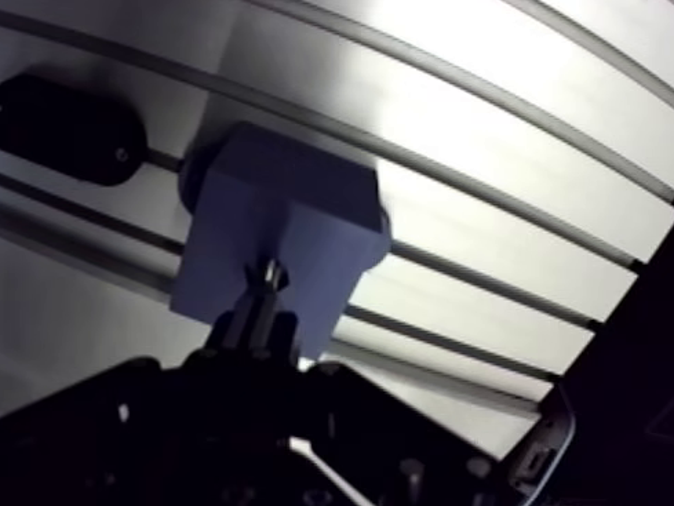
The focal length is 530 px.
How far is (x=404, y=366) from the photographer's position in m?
0.337

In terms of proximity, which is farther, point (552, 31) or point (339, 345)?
point (339, 345)

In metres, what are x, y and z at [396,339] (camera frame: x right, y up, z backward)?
(0.037, -0.055, -0.330)

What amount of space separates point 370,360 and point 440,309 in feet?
0.184

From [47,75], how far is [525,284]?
304 millimetres

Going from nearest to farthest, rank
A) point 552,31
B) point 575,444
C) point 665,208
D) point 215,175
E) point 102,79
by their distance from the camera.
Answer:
1. point 215,175
2. point 552,31
3. point 102,79
4. point 665,208
5. point 575,444

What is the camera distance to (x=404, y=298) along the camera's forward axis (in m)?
0.312

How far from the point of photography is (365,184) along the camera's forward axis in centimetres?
25.1

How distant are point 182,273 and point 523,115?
18.9 centimetres

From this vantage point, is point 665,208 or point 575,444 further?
point 575,444

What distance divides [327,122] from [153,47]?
0.325ft

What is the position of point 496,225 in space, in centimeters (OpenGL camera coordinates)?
(8.9, 1.6, -28.6)

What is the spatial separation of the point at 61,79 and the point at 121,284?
127 mm

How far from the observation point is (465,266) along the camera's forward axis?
0.309 metres

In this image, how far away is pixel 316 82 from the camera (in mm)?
252

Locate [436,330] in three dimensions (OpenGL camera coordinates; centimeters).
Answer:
(6.2, -4.8, -32.4)

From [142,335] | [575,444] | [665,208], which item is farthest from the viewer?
[575,444]

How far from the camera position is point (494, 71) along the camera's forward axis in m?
0.245

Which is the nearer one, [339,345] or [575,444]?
[339,345]

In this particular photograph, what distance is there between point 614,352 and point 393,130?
1.640 meters

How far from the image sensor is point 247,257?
222 millimetres

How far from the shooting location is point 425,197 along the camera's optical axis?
0.919 ft

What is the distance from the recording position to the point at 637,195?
27.3 cm
